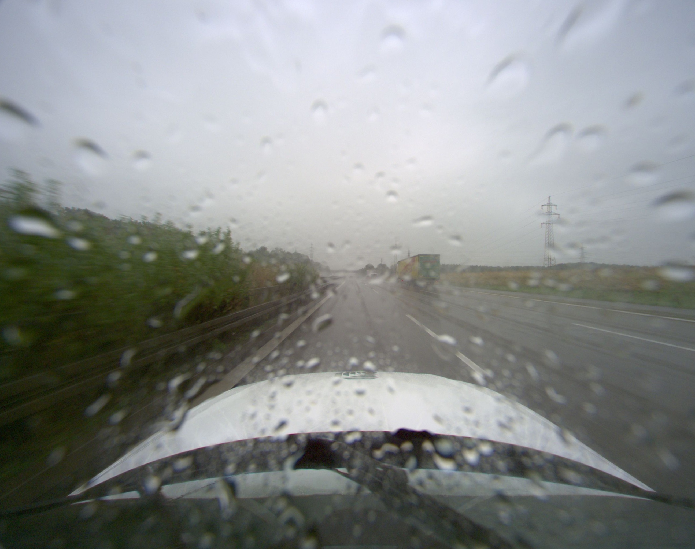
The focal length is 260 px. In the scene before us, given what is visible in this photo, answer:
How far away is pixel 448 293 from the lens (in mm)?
29046

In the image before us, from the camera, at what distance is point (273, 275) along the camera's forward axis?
391 inches

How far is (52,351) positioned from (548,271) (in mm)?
34520

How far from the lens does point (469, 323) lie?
7.96 metres

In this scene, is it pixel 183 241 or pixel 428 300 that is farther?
pixel 428 300

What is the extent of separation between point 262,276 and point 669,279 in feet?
74.6

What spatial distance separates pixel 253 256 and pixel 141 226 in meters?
2.14

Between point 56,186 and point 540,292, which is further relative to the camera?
point 540,292

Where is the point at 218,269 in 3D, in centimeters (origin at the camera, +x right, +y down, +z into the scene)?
(-227, -7, 440)

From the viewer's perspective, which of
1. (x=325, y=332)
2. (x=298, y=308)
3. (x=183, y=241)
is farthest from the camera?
(x=298, y=308)

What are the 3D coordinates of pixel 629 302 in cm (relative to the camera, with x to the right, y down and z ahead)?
(1450, 153, 1360)

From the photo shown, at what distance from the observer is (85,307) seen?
94.9 inches

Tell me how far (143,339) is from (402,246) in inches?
1103

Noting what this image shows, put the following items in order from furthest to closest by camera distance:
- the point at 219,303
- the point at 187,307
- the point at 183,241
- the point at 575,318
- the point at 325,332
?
1. the point at 575,318
2. the point at 325,332
3. the point at 219,303
4. the point at 183,241
5. the point at 187,307

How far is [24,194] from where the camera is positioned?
2.11 meters

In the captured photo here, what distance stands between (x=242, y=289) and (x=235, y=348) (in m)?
1.23

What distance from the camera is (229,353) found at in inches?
186

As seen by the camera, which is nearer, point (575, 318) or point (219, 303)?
point (219, 303)

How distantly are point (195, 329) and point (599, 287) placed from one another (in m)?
24.7

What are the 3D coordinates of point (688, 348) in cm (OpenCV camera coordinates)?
(650, 145, 503)

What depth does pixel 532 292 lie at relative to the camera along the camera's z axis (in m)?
20.8

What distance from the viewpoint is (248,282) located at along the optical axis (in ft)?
18.6

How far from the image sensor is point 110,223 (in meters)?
3.03
